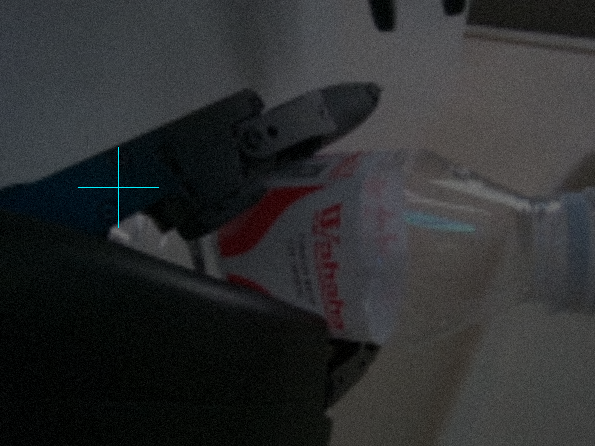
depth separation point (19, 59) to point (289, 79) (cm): 18.2
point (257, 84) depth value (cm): 31.1
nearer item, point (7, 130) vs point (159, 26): point (7, 130)
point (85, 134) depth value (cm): 20.2
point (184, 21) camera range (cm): 22.8
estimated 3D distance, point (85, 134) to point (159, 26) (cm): 7.8
